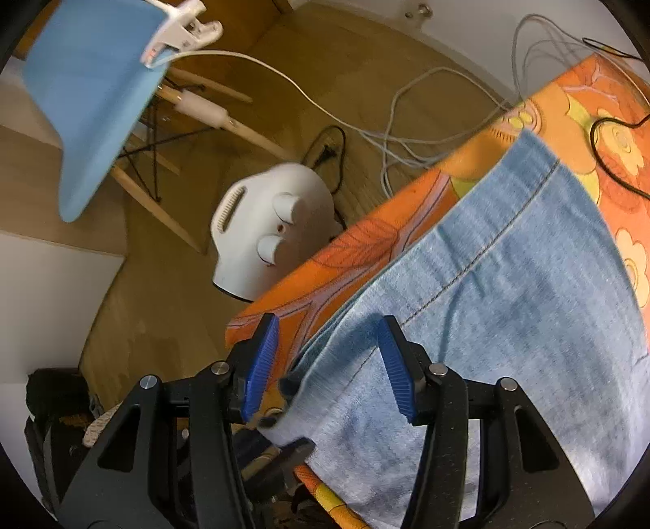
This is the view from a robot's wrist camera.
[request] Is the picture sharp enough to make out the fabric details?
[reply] Yes, the seam on the denim and the printed pattern are clear.
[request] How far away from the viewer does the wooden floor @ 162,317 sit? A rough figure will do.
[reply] 79 cm
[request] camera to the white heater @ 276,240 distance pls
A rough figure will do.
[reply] 34 cm
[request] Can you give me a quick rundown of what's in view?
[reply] Light blue denim is spread over an orange floral fabric, with black gripper jaws with blue pads reaching in from the bottom. Behind it, a small white appliance with two knobs sits on a wooden floor near a blue chair with wooden legs. White and black cables run across the floor and the fabric.
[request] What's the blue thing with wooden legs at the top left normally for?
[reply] Sitting on
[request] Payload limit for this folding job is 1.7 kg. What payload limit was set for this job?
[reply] 1.7 kg
